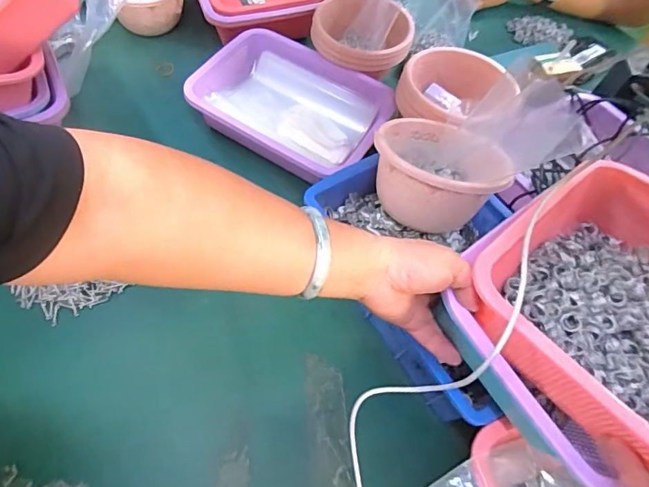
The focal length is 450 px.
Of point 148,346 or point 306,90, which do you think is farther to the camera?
point 306,90

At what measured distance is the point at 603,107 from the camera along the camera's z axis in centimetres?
66.3

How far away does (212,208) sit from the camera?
26.8cm

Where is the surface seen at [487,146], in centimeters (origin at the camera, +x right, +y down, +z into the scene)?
(18.3, -11.4, 53.5)

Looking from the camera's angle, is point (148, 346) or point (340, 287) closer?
point (340, 287)

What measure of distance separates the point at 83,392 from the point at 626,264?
557 mm

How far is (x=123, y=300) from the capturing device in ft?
1.659

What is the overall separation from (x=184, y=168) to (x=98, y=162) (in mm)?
51

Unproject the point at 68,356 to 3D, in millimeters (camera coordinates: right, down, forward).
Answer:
(-283, 124, 476)

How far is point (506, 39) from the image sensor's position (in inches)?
33.83

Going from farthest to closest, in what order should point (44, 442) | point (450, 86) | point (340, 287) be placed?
1. point (450, 86)
2. point (44, 442)
3. point (340, 287)

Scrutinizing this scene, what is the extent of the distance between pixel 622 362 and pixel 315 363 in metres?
0.271

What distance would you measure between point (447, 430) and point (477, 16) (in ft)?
2.397

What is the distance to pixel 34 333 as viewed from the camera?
1.568ft

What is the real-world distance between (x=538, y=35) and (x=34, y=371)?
0.960 meters

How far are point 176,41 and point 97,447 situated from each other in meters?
0.621

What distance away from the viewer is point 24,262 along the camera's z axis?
21.1 centimetres

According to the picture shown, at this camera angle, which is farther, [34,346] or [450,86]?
[450,86]

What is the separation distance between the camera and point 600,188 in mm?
496

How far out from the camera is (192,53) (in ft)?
2.314

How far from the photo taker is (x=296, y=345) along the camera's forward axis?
0.509 metres

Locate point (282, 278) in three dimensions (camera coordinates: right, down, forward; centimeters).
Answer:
(-3.1, 2.3, 31.4)

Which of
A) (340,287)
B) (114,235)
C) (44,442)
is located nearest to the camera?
(114,235)
